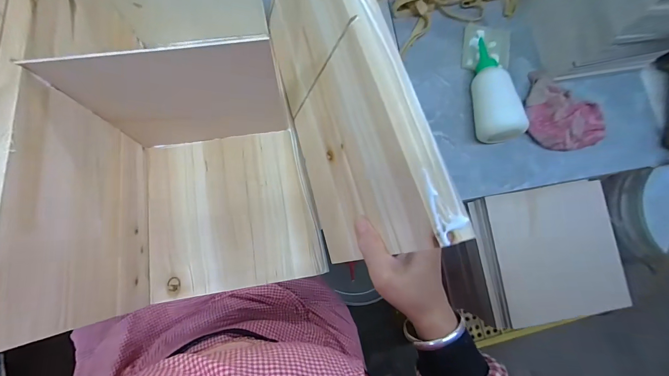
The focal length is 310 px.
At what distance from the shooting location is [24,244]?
22.1cm

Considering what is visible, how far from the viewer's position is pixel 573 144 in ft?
1.553

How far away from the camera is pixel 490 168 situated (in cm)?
46.6

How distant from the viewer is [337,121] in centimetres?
32.1

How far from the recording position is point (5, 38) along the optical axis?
230 mm

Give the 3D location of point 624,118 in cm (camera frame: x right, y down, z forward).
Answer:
(46.5, -11.2, 50.1)

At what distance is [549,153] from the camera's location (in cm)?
47.4

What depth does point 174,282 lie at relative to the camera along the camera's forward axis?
1.278 ft

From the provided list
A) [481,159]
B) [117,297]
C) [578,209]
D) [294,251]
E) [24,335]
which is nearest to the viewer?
[24,335]

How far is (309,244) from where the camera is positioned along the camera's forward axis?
1.346 ft

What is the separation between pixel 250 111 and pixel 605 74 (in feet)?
1.867

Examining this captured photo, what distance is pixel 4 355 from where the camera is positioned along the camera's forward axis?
60.2cm

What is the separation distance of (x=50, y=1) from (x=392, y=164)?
12.70 inches

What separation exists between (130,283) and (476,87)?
517mm

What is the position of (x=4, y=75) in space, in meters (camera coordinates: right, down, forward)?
(-0.237, -0.080, 0.224)

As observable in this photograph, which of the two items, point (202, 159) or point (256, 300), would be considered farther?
point (256, 300)

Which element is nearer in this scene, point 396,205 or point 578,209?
point 396,205

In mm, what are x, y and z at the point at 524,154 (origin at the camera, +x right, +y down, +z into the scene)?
(286, -51, 469)

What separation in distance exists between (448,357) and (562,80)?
464 mm

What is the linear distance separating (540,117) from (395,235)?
1.178 feet

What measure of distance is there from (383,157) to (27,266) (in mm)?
275

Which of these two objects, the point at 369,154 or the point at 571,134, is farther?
the point at 571,134

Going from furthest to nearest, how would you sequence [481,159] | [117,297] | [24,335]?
[481,159] → [117,297] → [24,335]
